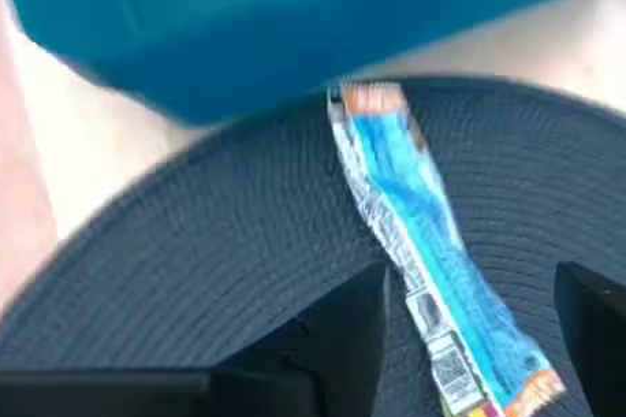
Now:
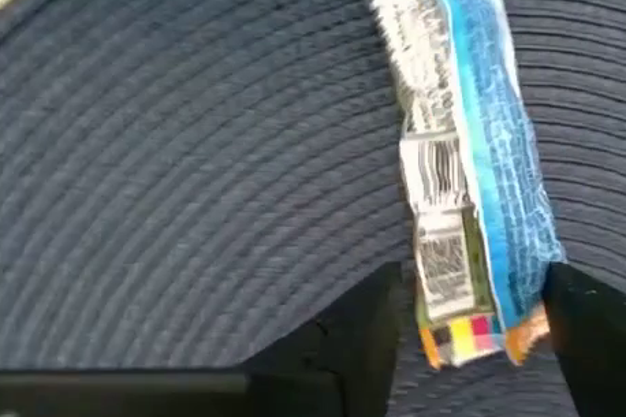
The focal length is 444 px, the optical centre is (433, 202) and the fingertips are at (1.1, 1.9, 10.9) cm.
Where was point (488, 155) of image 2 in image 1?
[453, 295]
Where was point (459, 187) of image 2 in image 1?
[443, 320]
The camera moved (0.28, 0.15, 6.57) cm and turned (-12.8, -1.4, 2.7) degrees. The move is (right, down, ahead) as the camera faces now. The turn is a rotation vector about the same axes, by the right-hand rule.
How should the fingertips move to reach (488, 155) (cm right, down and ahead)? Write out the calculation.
In image 1: (453, 295)
Lens distortion: too large to triangulate
Depth: about 10.1 cm
Right of the camera = (x - centre x) * depth / focal length = (488 - 433) * 10.1 / 444 = 1.3 cm
Down from the camera = (y - centre y) * depth / focal length = (155 - 202) * 10.1 / 444 = -1.1 cm
Offset = (right, down, depth) - fingertips = (1.3, -1.1, 10.1) - (1.1, 1.9, 10.9) = (0.2, -3.0, -0.8) cm
Between the fingers? no
